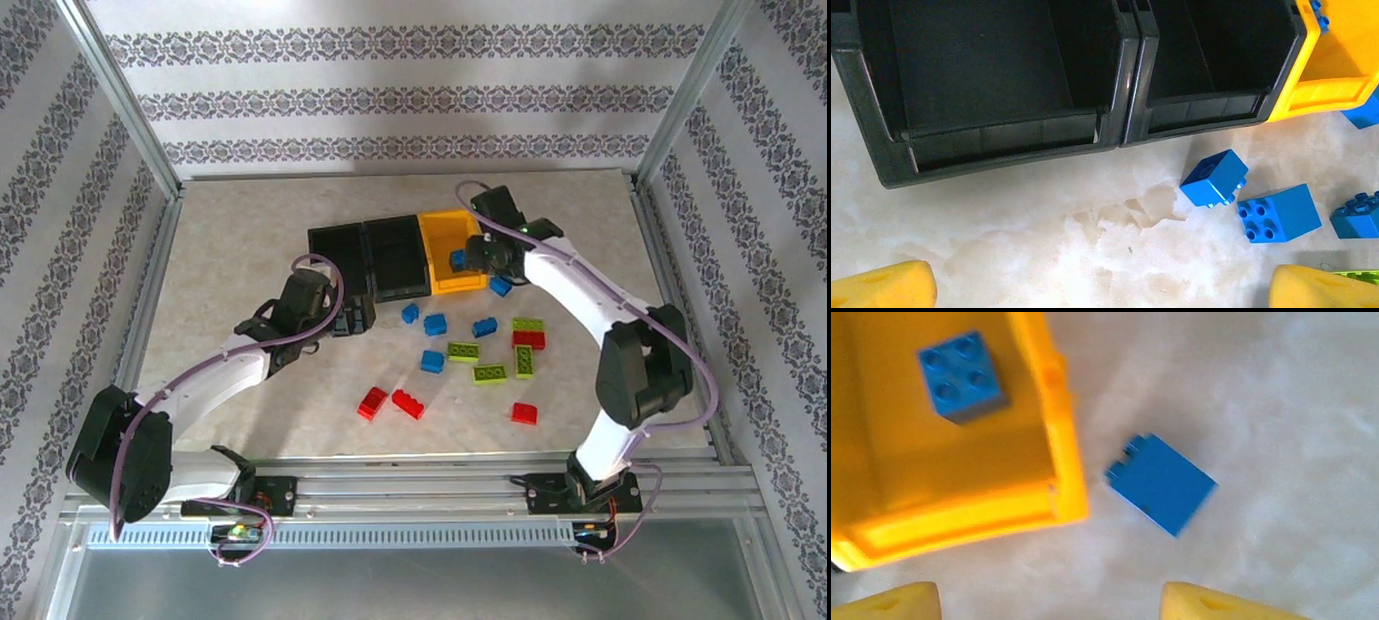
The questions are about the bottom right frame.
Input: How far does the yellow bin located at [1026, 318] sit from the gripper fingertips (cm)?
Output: about 10.6 centimeters
